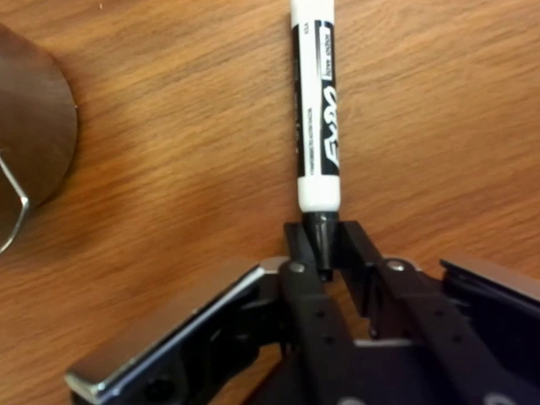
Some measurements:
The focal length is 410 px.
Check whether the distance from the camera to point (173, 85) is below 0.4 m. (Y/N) Y
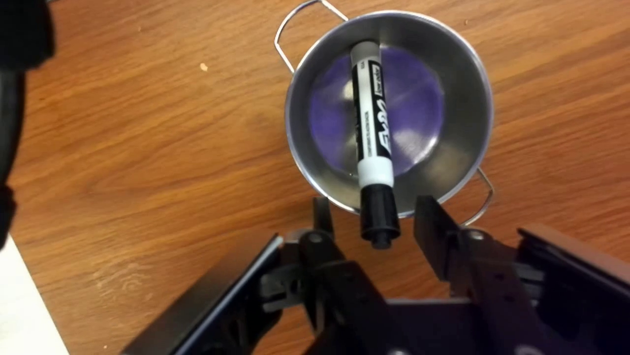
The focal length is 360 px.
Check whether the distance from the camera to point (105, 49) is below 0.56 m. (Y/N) Y
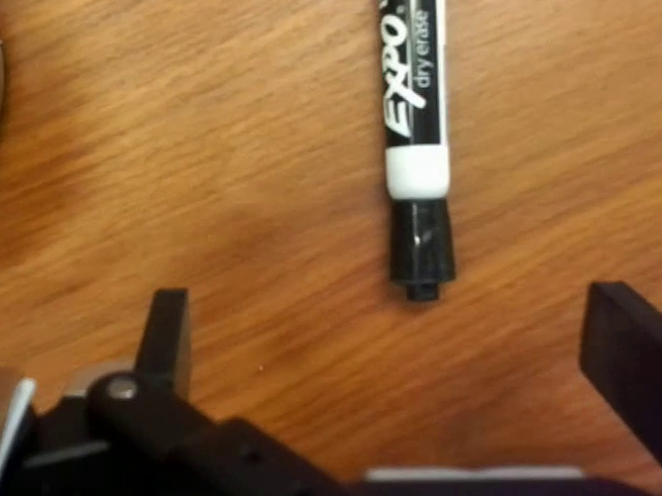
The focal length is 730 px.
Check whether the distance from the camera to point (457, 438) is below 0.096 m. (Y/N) N
